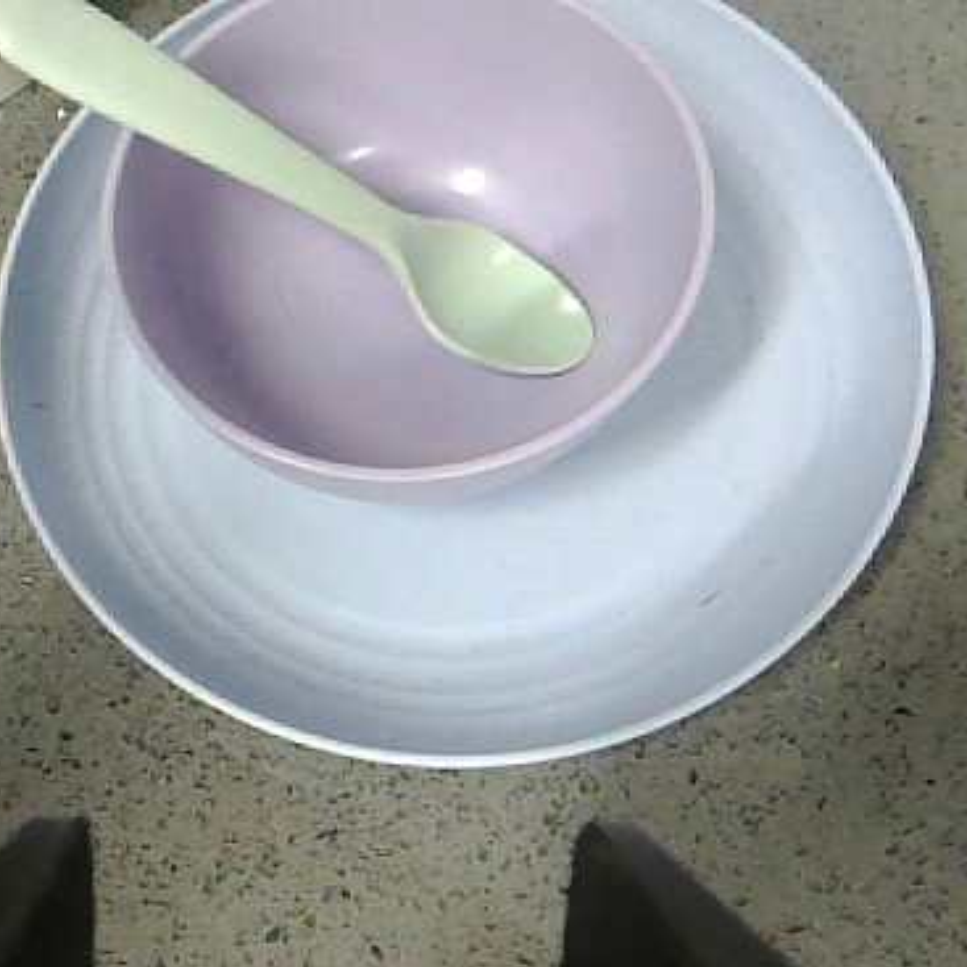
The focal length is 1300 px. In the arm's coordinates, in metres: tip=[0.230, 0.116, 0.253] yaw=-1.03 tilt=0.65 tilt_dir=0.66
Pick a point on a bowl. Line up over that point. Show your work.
Bowl: pixel (515, 117)
Spot straight below the gripper: (389, 939)
Error right in the image ~ 0.031 m
Error up in the image ~ 0.201 m
Image right, in the arm's axes = (cos(yaw), sin(yaw)) = (cos(-1.03), sin(-1.03)) = (0.515, -0.857)
Image up, in the arm's axes = (-sin(yaw), cos(yaw)) = (0.857, 0.515)
Move = error right * image right + error up * image up = 0.031 * (0.515, -0.857) + 0.201 * (0.857, 0.515) = (0.188, 0.077) m
Goal = tip + move = (0.230, 0.116) + (0.188, 0.077) = (0.418, 0.193) m
Length of the move = sqrt(0.188**2 + 0.077**2) = 0.203 m
Lined up before moving (within 0.02 m)? 0.203 >= 0.02, so no
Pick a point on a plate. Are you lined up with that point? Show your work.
Plate: pixel (552, 617)
Spot straight below the gripper: (389, 939)
Error right in the image ~ 0.038 m
Error up in the image ~ 0.075 m
Image right, in the arm's axes = (cos(yaw), sin(yaw)) = (cos(-1.03), sin(-1.03)) = (0.515, -0.857)
Image up, in the arm's axes = (-sin(yaw), cos(yaw)) = (0.857, 0.515)
Move = error right * image right + error up * image up = 0.038 * (0.515, -0.857) + 0.075 * (0.857, 0.515) = (0.084, 0.006) m
Goal = tip + move = (0.230, 0.116) + (0.084, 0.006) = (0.314, 0.122) m
Length of the move = sqrt(0.084**2 + 0.006**2) = 0.084 m
Lined up (within 0.02 m)? 0.084 >= 0.02, so no
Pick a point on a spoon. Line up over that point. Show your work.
Spoon: pixel (486, 301)
Spot straight below the gripper: (389, 939)
Error right in the image ~ 0.023 m
Error up in the image ~ 0.153 m
Image right, in the arm's axes = (cos(yaw), sin(yaw)) = (cos(-1.03), sin(-1.03)) = (0.515, -0.857)
Image up, in the arm's axes = (-sin(yaw), cos(yaw)) = (0.857, 0.515)
Move = error right * image right + error up * image up = 0.023 * (0.515, -0.857) + 0.153 * (0.857, 0.515) = (0.143, 0.059) m
Goal = tip + move = (0.230, 0.116) + (0.143, 0.059) = (0.373, 0.175) m
Length of the move = sqrt(0.143**2 + 0.059**2) = 0.155 m
Lined up before moving (within 0.02 m)? 0.155 >= 0.02, so no
